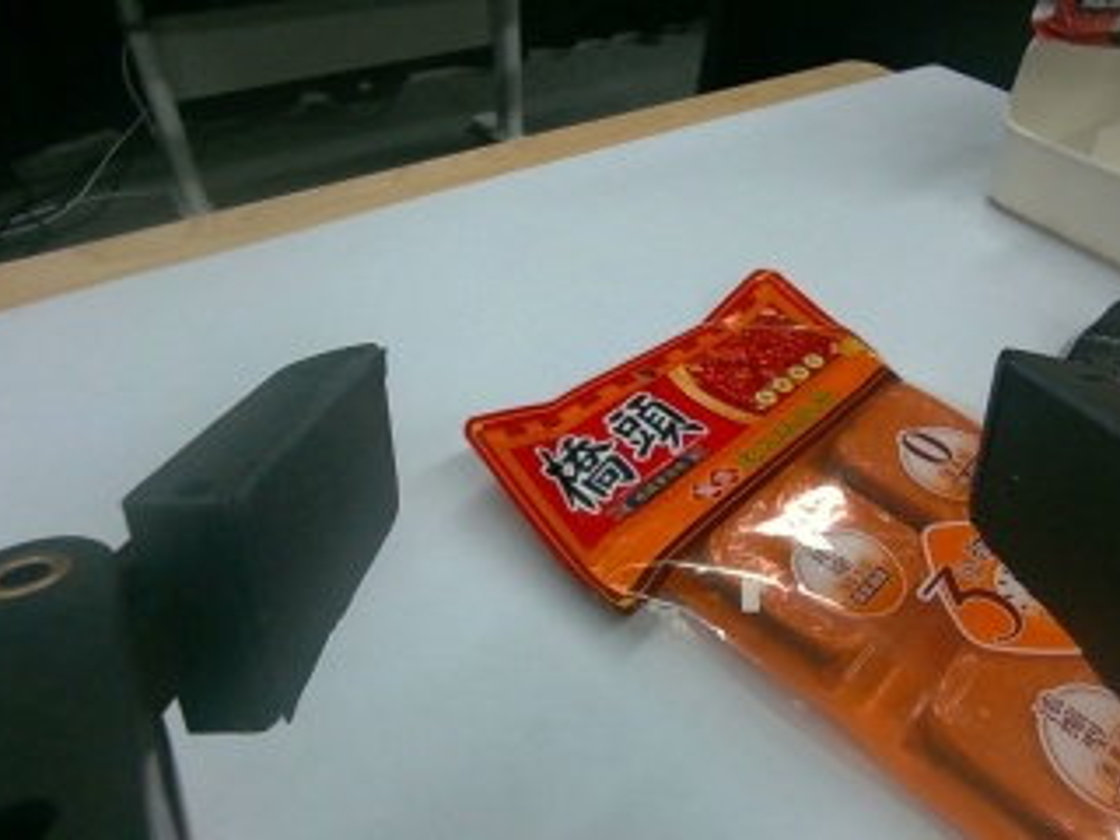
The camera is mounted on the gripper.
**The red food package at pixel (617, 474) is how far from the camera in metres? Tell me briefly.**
The depth is 0.272 m.

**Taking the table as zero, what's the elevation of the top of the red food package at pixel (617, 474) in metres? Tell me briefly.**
It reaches 0.021 m.

